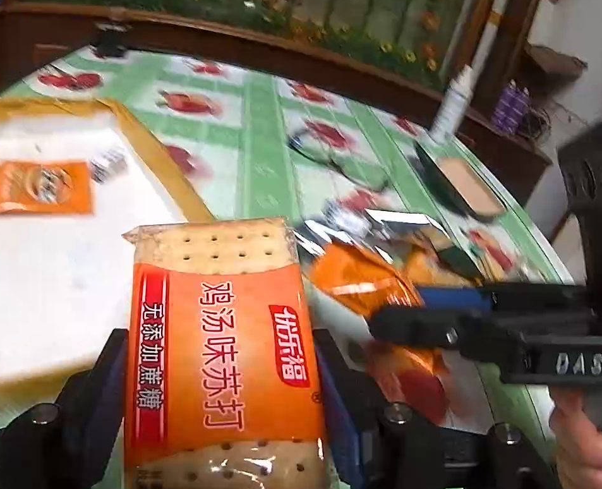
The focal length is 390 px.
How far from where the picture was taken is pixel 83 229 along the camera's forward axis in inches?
9.91

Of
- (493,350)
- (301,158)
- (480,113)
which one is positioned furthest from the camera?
(480,113)

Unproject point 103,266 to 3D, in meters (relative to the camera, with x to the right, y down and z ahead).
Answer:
(-0.130, 0.016, 0.234)

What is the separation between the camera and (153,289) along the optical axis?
118 millimetres

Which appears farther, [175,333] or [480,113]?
[480,113]

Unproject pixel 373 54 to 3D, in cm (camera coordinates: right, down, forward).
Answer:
(31.8, -75.0, 141.1)

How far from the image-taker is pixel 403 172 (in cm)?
55.2

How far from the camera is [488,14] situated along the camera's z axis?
1298 mm

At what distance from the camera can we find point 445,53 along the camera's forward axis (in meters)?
1.44

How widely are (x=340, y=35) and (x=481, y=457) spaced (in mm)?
1543

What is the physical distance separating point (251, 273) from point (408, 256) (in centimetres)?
23.7

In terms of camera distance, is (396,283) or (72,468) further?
(396,283)

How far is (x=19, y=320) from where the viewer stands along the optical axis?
0.18 meters

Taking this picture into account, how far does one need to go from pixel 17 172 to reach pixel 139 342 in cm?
24.2

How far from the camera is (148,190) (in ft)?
1.02

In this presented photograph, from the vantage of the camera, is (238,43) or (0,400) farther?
(238,43)

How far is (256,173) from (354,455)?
35.1 centimetres

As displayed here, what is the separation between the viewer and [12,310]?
0.18m

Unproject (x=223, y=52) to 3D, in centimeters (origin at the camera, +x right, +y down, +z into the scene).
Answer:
(-25.6, -69.4, 126.1)

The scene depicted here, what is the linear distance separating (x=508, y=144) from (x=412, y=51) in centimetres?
57.0

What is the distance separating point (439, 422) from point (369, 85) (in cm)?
140.1

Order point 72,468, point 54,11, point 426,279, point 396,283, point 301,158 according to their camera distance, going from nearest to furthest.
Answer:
point 72,468, point 396,283, point 426,279, point 301,158, point 54,11

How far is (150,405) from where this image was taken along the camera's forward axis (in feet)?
0.31
